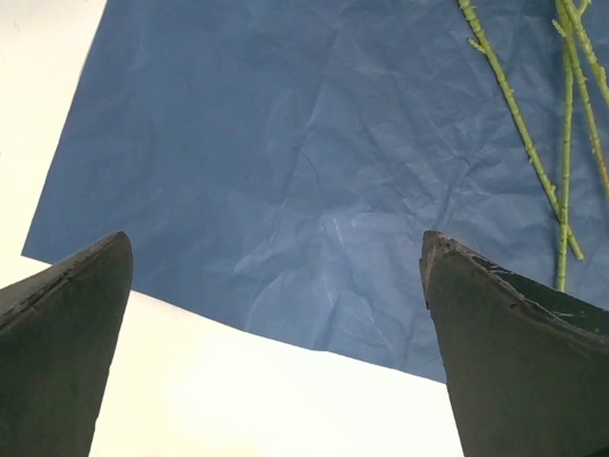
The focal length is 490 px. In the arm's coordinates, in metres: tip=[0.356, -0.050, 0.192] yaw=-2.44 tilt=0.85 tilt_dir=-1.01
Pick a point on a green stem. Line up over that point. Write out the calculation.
Green stem: at (586, 44)
Going straight down, the gripper lands at: (234, 198)
Gap right in the image ≈ 0.255 m
Gap up in the image ≈ 0.108 m
Image right, in the arm's axes = (cos(yaw), sin(yaw)) = (cos(-2.44), sin(-2.44)) = (-0.764, -0.645)
Image up, in the arm's axes = (-sin(yaw), cos(yaw)) = (0.645, -0.764)
Move = gap right * image right + gap up * image up = 0.255 * (-0.764, -0.645) + 0.108 * (0.645, -0.764) = (-0.125, -0.247) m
Target = tip + move = (0.356, -0.050) + (-0.125, -0.247) = (0.231, -0.297) m
Distance to move = sqrt((-0.125)^2 + (-0.247)^2) = 0.277 m
Lined up before moving (within 0.02 m)? 0.277 >= 0.02, so no
